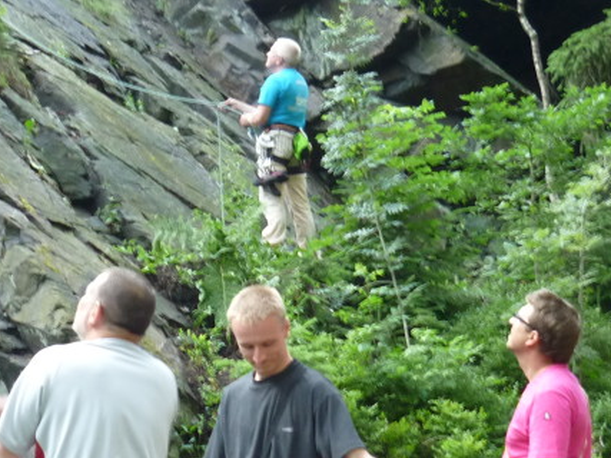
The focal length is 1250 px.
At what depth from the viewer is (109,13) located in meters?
17.0

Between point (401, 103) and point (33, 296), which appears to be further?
point (401, 103)

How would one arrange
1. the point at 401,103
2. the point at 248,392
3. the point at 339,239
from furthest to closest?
the point at 401,103
the point at 339,239
the point at 248,392

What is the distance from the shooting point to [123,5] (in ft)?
60.3

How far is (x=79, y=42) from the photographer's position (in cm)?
1479

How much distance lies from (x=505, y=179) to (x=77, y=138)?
4081 mm

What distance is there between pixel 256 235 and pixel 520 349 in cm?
534

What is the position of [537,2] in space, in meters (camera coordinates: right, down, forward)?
(3.55, -3.45, 19.57)

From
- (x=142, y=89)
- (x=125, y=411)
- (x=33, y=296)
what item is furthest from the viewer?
(x=142, y=89)

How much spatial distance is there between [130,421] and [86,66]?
10707 mm

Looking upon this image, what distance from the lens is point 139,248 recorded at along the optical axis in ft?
33.8

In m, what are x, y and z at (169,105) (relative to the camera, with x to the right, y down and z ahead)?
(-1.61, -1.45, 15.09)

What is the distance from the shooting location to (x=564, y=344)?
5.23 meters

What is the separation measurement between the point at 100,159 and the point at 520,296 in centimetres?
414

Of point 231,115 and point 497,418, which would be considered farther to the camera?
point 231,115

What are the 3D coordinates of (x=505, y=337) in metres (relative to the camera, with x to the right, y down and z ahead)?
(1.55, 0.84, 9.67)

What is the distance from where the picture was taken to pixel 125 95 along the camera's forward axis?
14.2 meters

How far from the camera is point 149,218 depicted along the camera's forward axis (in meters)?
11.3

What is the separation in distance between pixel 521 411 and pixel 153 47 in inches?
503

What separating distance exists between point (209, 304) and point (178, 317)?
0.31 m

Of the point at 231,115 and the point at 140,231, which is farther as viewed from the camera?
the point at 231,115

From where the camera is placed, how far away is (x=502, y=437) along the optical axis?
8.87 meters

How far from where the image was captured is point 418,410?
8711 millimetres
